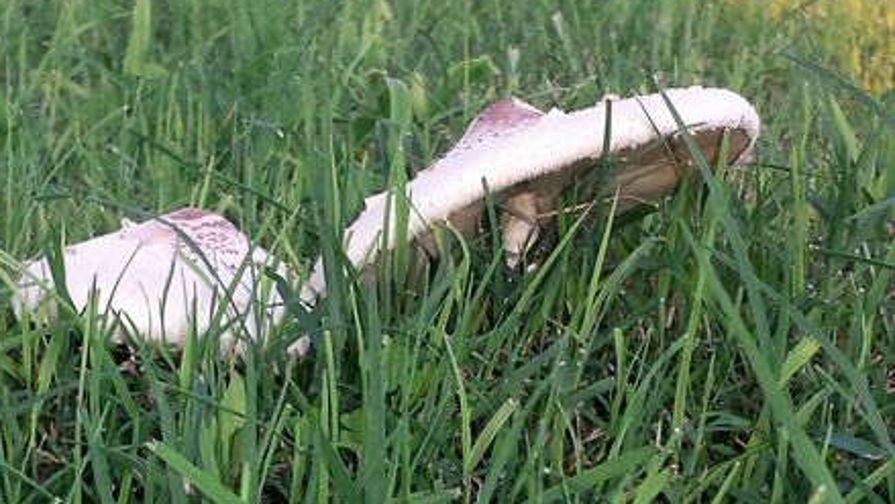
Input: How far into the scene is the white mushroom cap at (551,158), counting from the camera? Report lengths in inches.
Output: ~35.1 inches
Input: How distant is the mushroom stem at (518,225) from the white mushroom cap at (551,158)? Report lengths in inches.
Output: ~3.1 inches
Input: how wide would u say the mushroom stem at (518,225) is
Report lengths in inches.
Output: ~0.6 inches
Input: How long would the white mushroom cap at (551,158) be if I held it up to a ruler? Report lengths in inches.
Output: ~7.0 inches
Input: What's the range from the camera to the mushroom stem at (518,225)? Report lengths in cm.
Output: ~96.7 centimetres
